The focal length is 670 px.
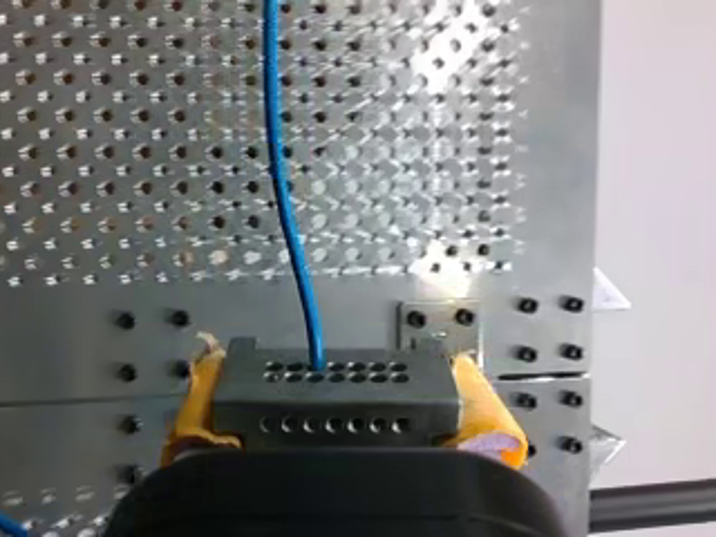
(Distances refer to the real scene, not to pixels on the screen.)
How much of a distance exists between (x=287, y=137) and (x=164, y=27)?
0.293 feet

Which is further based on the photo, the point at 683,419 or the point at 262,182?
the point at 683,419

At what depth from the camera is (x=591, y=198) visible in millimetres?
427

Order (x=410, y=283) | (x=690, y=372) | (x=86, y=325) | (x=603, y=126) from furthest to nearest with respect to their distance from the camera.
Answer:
(x=690, y=372)
(x=603, y=126)
(x=410, y=283)
(x=86, y=325)

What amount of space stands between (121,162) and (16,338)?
115 mm

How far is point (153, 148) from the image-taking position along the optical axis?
14.79 inches

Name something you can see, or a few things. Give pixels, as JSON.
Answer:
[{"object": "blue cable", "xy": [285, 200]}]

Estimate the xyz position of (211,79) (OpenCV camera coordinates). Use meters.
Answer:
(-0.083, -0.107, 0.381)

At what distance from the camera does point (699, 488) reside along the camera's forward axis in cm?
49.6

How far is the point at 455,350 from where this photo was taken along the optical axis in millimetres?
412

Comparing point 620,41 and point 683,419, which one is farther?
point 683,419

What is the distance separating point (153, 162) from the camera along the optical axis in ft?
1.23

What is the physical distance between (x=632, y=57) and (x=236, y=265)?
27.9cm

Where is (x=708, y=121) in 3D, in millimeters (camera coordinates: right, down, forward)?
(226, -95, 453)

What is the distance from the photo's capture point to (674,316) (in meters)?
0.46

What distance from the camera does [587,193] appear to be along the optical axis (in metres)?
0.43

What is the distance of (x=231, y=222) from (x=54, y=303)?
10.8 cm

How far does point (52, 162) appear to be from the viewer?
36.6 cm
